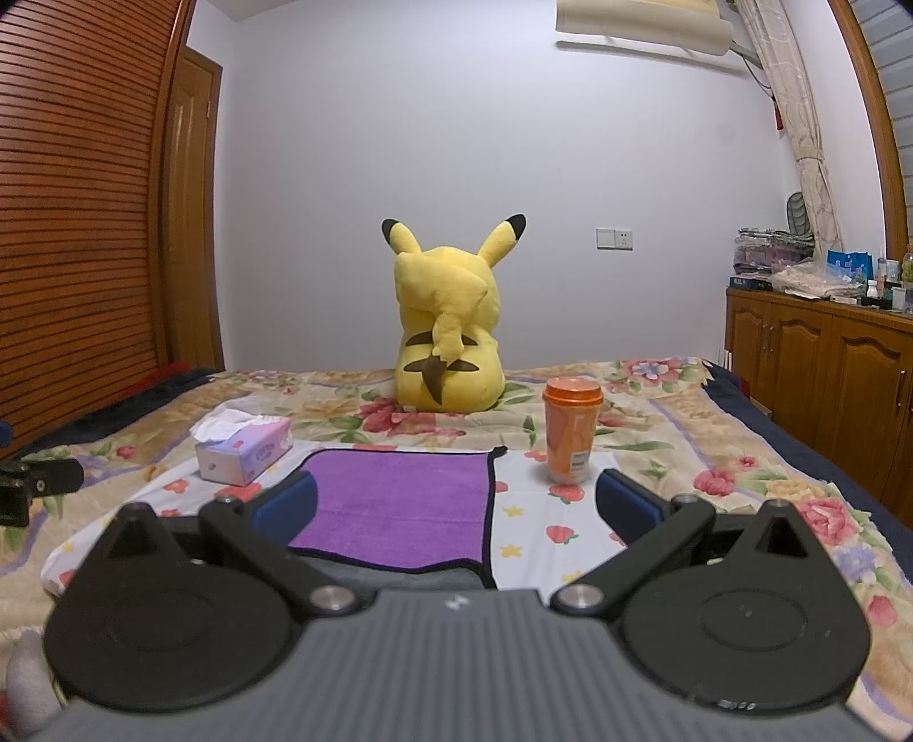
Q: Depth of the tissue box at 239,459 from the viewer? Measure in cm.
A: 52.7 centimetres
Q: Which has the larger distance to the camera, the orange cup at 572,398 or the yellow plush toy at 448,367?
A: The yellow plush toy
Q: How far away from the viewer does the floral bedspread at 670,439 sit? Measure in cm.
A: 71.0 centimetres
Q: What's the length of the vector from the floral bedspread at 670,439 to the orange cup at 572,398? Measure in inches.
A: 12.7 inches
